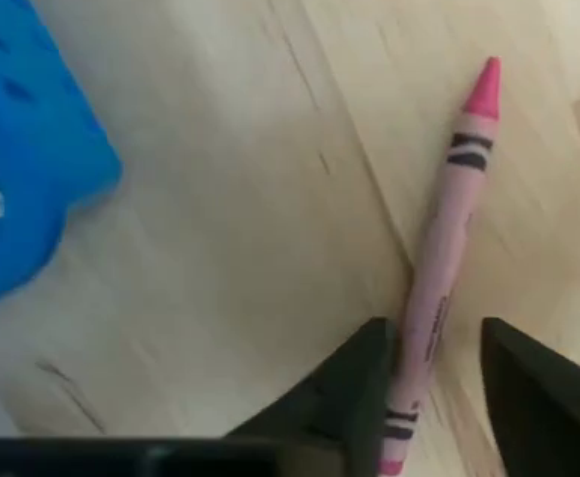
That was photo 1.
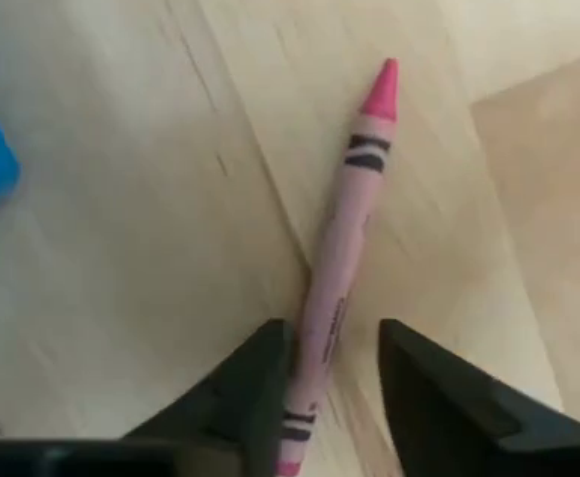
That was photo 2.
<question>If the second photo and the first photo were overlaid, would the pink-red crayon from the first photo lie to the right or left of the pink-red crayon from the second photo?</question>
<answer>Right.</answer>
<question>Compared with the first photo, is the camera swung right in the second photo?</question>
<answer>Yes.</answer>
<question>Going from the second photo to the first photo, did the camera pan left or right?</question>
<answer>Left.</answer>
